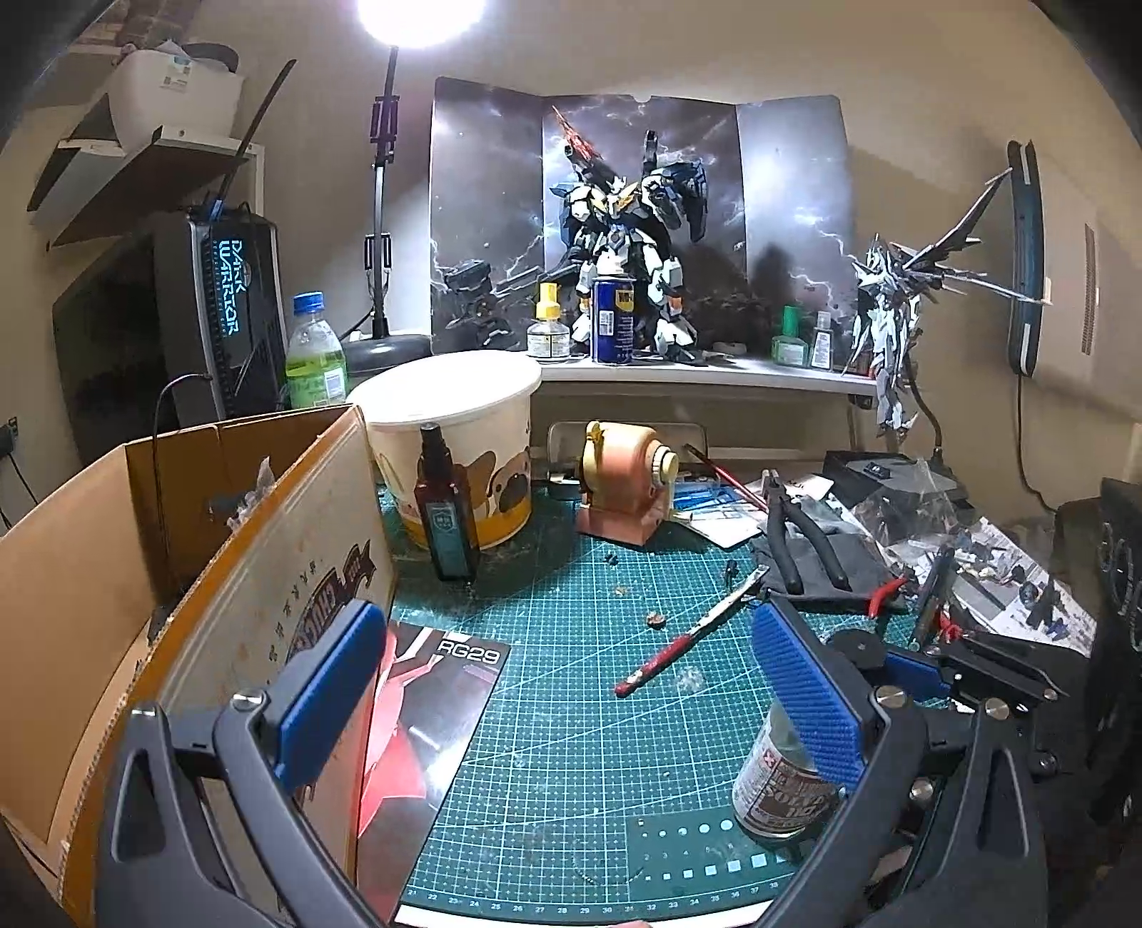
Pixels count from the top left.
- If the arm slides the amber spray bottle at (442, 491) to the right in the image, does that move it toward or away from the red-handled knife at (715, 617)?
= toward
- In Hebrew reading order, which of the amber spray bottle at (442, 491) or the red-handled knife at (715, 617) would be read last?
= the amber spray bottle
